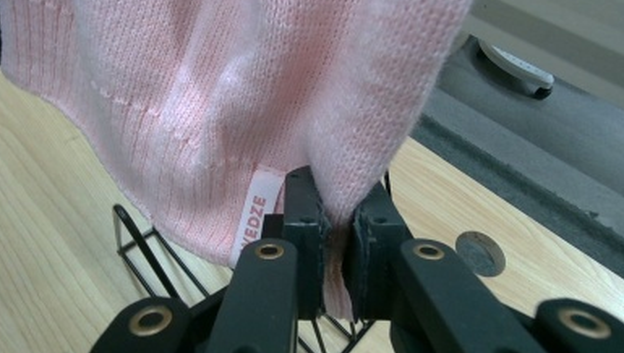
Do you think the spot at x=454, y=214 or the spot at x=495, y=136 is closer to the camera?
=> Pretty sure it's the spot at x=454, y=214.
In terms of distance from the camera, by what margin does the spot at x=25, y=193 exceed the spot at x=295, y=80, in m?
=> 0.217 m more distance.
Depth reading at the spot at x=420, y=225, in m?
=> Close to 0.365 m.
